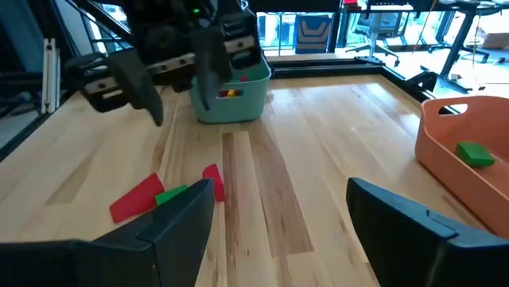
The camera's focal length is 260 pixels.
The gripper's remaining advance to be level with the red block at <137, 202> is 156 millimetres.
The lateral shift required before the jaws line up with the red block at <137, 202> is 151 millimetres to the left.
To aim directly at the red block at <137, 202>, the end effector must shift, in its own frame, down.
